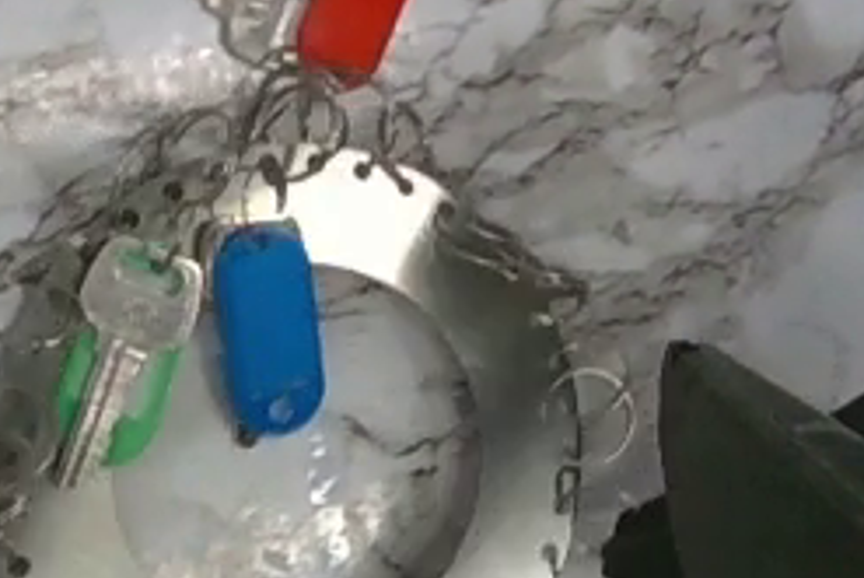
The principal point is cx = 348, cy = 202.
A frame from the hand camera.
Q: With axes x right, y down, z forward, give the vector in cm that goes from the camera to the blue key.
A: -1.8, 2.8, 30.2
